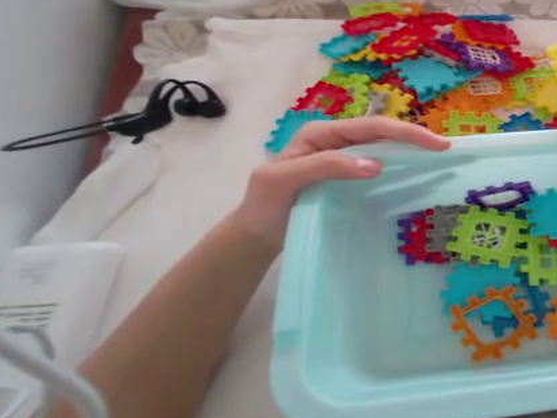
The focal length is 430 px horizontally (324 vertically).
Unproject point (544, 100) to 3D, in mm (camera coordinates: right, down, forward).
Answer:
(219, -124, 328)

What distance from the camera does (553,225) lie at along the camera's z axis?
0.873 feet

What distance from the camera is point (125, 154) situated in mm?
459

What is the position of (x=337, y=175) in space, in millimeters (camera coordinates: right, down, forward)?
(28, -23, 252)

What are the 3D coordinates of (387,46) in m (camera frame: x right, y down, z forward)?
(0.080, -0.189, 0.365)

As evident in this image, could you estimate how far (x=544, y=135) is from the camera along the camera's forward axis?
0.23 meters

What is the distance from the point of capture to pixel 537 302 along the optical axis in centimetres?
28.6

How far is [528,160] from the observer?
0.827 ft

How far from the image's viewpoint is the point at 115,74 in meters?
0.55

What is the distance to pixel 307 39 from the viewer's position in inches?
16.89

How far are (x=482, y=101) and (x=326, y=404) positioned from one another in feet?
0.96

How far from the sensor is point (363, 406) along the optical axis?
0.668ft

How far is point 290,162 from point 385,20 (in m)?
0.25

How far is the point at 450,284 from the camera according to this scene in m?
0.31
